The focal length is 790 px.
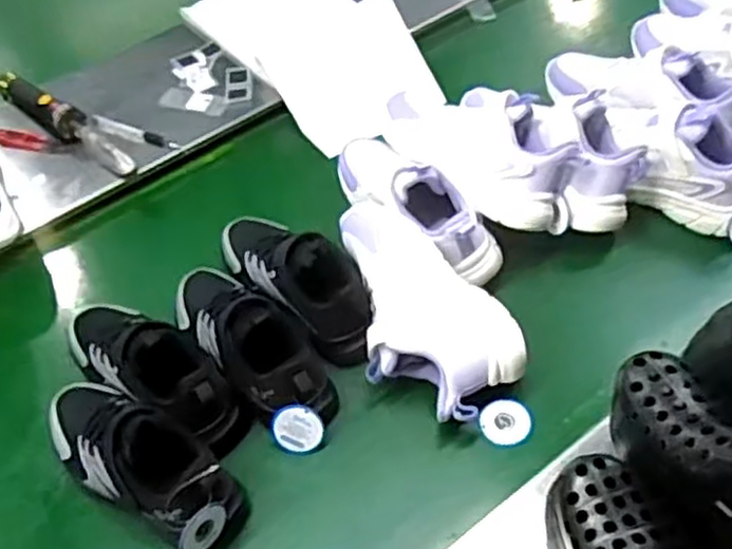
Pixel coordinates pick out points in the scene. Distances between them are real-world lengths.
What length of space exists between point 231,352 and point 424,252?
20.1cm

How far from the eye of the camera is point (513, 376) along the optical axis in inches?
27.95

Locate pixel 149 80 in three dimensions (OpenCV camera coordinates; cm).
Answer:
(-28.4, -25.4, 103.9)

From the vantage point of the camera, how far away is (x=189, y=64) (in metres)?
1.05

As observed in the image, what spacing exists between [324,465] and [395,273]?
0.19m

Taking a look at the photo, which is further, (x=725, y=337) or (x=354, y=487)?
(x=354, y=487)

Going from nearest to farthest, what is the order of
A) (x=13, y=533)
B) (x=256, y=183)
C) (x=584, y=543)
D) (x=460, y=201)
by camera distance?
(x=584, y=543) → (x=13, y=533) → (x=460, y=201) → (x=256, y=183)

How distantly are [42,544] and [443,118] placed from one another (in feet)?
1.82

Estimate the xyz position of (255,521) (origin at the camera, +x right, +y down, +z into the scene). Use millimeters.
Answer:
(-98, 219, 700)

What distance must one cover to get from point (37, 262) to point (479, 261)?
0.52 metres

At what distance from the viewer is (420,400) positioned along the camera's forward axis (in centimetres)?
76.1

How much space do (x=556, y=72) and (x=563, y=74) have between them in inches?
0.50

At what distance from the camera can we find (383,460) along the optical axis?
73.5cm

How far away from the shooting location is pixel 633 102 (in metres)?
0.90

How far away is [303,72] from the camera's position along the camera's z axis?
0.99 metres

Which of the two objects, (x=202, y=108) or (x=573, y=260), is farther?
(x=202, y=108)

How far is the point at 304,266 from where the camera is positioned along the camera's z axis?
73.7 centimetres

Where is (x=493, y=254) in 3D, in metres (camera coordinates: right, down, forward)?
(0.130, -0.020, 0.796)

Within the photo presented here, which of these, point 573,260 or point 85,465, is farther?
point 573,260

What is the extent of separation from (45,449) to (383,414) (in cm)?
31.2

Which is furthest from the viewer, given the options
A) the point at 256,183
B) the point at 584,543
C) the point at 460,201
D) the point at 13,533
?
the point at 256,183

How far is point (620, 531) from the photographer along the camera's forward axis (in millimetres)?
499

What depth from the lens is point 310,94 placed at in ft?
3.22
